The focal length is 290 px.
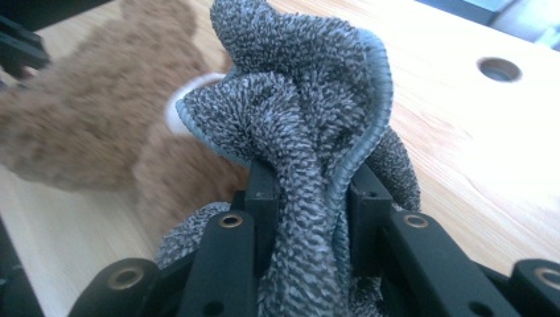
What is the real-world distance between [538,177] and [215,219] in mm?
328

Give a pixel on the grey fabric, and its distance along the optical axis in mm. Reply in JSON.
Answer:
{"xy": [297, 112], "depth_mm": 92}

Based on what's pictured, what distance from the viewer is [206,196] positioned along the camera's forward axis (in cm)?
18.0

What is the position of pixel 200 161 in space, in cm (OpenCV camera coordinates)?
(-5.1, 0.2, 18.6)

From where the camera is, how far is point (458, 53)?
381 mm

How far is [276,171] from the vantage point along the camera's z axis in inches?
3.47

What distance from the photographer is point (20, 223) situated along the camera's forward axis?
26.0 cm

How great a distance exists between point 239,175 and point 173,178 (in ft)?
0.14

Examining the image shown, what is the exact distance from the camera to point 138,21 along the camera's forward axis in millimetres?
239

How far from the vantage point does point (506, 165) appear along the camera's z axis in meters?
0.28

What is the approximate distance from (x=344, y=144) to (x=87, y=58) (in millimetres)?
228

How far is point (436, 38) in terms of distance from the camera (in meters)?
0.40

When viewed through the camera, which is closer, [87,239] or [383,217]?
[383,217]

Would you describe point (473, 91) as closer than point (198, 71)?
No

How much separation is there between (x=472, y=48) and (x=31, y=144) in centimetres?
48.8

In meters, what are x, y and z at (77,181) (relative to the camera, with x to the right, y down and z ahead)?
(-0.142, 0.017, 0.200)

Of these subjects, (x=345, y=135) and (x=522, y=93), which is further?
(x=522, y=93)

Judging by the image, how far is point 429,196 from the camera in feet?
0.86
